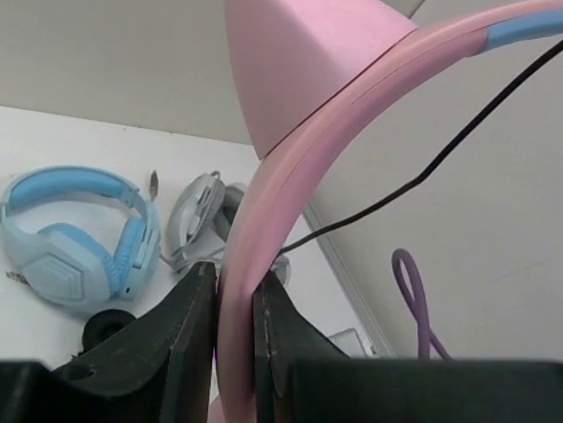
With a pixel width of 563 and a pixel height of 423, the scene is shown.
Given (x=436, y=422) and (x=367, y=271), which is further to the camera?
(x=367, y=271)

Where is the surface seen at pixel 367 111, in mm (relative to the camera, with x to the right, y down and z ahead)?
(19, -22, 116)

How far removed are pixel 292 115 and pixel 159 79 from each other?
78.2 centimetres

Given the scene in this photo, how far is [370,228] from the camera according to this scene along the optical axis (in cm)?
101.1

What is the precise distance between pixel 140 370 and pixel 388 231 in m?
0.924

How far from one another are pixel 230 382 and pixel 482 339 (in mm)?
782

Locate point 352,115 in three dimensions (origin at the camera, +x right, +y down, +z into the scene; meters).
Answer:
(0.015, -0.021, 0.115)

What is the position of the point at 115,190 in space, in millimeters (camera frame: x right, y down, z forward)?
(-236, -30, 733)

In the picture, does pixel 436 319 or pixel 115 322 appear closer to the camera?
pixel 115 322

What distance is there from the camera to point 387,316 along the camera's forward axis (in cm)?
95.4

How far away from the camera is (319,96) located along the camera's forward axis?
0.117 m

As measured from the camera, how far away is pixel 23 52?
2.335ft

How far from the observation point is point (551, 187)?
2.502 ft

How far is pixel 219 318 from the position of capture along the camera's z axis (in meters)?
0.124

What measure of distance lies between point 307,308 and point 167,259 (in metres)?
0.253

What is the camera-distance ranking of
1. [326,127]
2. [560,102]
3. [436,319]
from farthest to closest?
1. [436,319]
2. [560,102]
3. [326,127]

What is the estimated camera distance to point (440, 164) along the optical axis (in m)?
0.905

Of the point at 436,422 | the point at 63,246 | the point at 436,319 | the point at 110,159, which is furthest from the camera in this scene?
the point at 436,319

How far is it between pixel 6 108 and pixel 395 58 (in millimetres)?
797

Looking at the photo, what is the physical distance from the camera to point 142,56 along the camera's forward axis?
2.627 feet

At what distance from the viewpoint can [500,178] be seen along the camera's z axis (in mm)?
823

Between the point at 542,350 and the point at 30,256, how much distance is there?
690mm

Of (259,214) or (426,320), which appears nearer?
(259,214)
